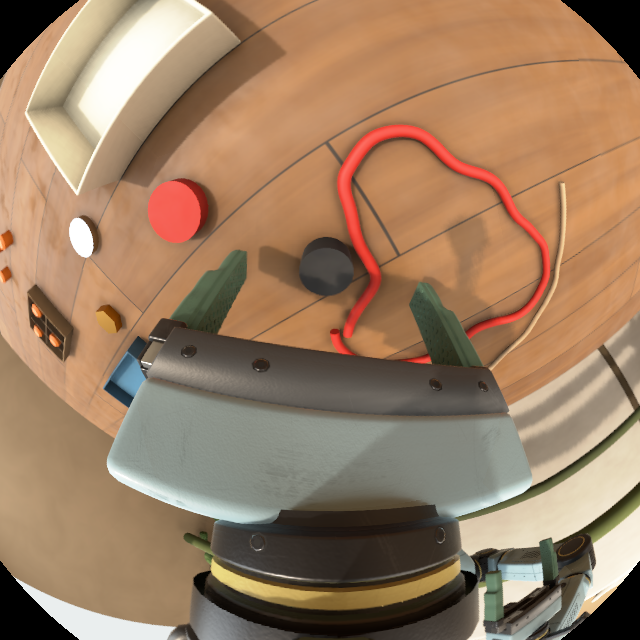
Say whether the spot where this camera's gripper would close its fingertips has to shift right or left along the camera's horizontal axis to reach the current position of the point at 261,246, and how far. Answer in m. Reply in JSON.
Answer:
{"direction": "left", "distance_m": 0.049}

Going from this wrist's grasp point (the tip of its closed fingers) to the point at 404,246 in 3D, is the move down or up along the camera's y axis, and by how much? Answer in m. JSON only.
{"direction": "up", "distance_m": 0.024}

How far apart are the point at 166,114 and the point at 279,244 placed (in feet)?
0.414

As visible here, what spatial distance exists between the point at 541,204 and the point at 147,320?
37.3 cm

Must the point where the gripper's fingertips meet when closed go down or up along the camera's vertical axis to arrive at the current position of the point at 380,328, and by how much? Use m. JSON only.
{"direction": "down", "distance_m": 0.034}

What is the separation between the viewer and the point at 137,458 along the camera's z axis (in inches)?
1.31

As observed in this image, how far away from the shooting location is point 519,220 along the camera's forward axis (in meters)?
0.123

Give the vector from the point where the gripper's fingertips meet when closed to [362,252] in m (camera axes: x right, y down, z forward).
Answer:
(0.019, -0.017, 0.000)

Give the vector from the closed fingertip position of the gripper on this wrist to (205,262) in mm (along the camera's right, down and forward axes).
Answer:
(-95, -17, 15)

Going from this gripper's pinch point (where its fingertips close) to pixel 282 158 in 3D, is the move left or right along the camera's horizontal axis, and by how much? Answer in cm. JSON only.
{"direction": "left", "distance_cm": 3.1}

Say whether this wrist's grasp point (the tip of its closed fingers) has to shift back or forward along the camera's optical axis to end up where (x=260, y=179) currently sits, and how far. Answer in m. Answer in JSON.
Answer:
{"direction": "back", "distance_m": 0.022}

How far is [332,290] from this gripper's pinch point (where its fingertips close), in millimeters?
9

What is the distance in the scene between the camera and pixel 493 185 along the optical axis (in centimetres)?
11.3

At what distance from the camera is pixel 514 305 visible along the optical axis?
17.9 centimetres

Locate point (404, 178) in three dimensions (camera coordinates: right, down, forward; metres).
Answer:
(0.052, -0.087, 0.124)

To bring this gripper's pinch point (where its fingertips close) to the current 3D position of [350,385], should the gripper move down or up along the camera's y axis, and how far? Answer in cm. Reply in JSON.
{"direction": "down", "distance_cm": 4.3}

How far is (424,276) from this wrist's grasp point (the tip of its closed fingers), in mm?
72

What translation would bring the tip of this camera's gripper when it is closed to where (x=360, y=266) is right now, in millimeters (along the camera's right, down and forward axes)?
(20, -11, 15)

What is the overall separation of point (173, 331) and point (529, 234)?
231mm

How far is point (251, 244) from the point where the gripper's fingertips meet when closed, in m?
0.062
